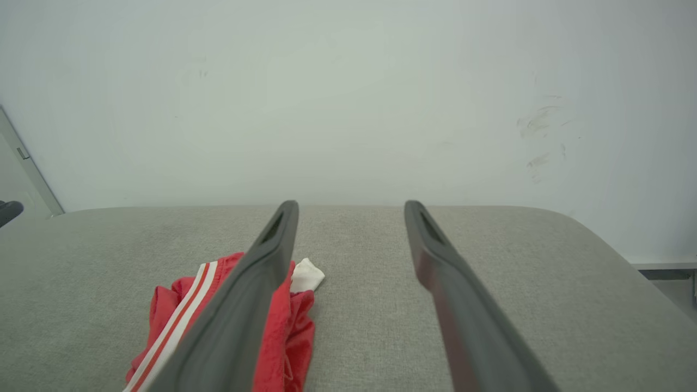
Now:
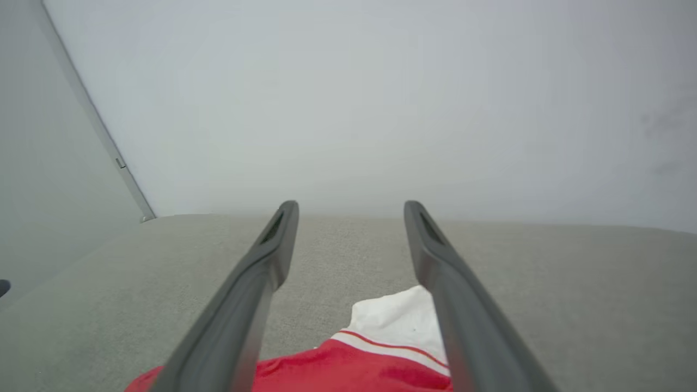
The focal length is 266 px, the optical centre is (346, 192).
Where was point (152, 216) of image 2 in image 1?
[61, 212]
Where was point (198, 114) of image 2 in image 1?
[118, 99]
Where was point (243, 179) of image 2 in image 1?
[169, 171]
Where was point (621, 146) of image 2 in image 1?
[507, 143]
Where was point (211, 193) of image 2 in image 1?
[133, 186]
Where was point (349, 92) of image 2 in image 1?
[281, 86]
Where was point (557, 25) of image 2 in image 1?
[456, 40]
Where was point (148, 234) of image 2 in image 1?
[59, 227]
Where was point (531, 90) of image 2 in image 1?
[437, 94]
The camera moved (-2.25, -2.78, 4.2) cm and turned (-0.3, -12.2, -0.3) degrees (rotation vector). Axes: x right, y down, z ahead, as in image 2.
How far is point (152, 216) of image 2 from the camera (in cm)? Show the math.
Same point in image 1: (61, 212)
Lens distortion: too large to triangulate
Depth by eye ≈ 97.5 cm
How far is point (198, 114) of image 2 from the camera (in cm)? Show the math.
Same point in image 1: (118, 99)
Lens distortion: too large to triangulate
Depth by eye ≈ 70.5 cm
